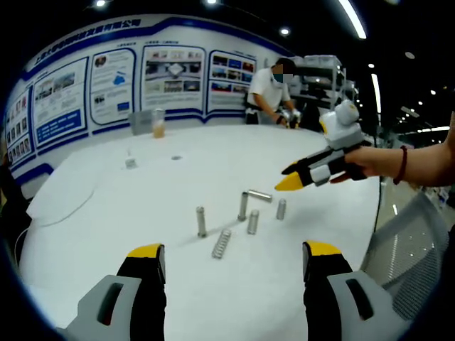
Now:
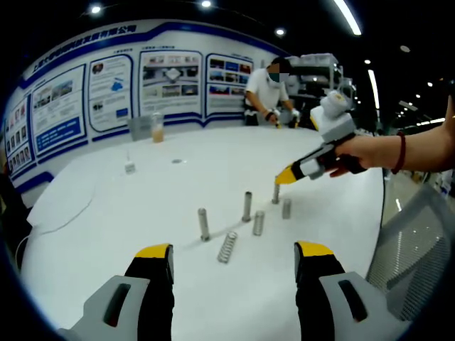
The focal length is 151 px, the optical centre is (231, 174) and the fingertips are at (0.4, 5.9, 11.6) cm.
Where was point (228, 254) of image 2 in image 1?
[221, 251]
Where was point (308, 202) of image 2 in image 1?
[304, 204]
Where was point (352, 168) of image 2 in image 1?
[353, 176]
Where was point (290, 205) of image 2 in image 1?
[285, 206]
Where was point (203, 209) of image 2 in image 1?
[201, 208]
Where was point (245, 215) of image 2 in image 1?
[241, 214]
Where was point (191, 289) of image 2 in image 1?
[185, 284]
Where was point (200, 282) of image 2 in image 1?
[194, 277]
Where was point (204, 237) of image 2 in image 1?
[201, 234]
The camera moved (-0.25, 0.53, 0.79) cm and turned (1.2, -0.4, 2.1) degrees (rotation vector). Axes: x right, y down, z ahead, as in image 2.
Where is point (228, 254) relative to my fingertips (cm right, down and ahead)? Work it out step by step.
Match in image 1: (221, 251)
Lens distortion: small
Without the rotation = (221, 251) rotated by (-1.2, 0.4, -2.1) degrees = (225, 255)
Parallax in x = 225 − 228 = -3 px, too small to triangulate
Depth by eye ≈ 19.3 cm
Right of the camera ≈ -0.4 cm
Down from the camera ≈ 11.5 cm
Offset = (right, down, depth) − fingertips = (-0.4, 11.5, 19.3) − (0.4, 5.9, 11.6) = (-0.8, 5.6, 7.7) cm
Between the fingers? no
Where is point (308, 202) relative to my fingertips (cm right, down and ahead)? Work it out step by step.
Match in image 1: (304, 204)
Lens distortion: too large to triangulate
Depth by eye ≈ 30.8 cm
Right of the camera ≈ 17.7 cm
Down from the camera ≈ 6.5 cm
Offset = (right, down, depth) − fingertips = (17.7, 6.5, 30.8) − (0.4, 5.9, 11.6) = (17.3, 0.6, 19.2) cm
Between the fingers? no
